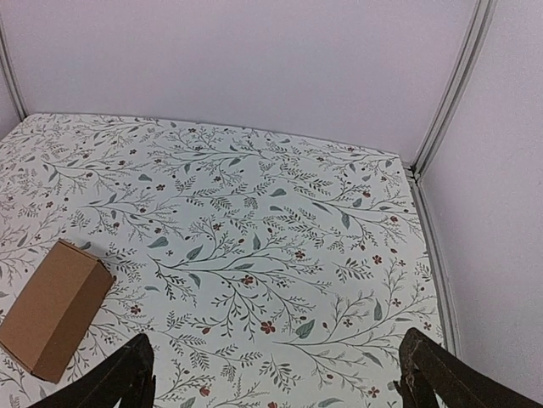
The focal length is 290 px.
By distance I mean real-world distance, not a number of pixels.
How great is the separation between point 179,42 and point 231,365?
0.60m

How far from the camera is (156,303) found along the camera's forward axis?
35.5 cm

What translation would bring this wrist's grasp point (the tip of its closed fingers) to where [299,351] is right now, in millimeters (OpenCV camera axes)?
(33, 135, 239)

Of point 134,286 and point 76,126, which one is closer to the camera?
point 134,286

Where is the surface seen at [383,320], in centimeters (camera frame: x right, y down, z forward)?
(15.8, 16.8, 36.8)

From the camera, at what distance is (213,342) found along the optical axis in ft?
1.08

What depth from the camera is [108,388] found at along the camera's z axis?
0.201 ft

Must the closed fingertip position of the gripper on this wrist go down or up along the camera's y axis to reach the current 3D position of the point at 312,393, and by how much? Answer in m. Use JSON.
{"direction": "down", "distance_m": 0.178}

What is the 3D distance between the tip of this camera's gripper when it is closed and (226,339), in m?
0.28

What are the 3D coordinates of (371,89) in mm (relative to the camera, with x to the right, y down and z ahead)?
(208, -237, 557)

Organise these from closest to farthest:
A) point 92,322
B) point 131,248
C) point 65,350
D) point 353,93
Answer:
point 65,350 → point 92,322 → point 131,248 → point 353,93

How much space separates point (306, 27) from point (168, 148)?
1.240ft

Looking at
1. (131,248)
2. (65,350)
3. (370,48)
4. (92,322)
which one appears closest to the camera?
(65,350)

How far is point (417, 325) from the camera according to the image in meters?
0.36

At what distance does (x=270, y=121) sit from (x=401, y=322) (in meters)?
0.50

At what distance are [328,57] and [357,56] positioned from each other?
58 millimetres

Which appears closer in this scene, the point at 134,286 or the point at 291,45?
the point at 134,286

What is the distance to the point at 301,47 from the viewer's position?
0.52 metres

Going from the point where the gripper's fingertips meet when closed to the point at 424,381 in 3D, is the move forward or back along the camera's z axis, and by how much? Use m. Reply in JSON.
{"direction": "back", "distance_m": 0.017}

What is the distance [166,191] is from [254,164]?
0.590ft

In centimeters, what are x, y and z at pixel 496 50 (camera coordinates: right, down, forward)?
(40.4, -27.2, 36.2)

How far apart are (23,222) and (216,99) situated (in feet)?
1.61

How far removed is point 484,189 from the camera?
40.1 centimetres

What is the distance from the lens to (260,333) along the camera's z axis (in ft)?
1.13

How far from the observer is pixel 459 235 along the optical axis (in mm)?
455

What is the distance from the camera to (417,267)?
436 mm

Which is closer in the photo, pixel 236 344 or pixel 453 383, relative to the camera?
pixel 453 383
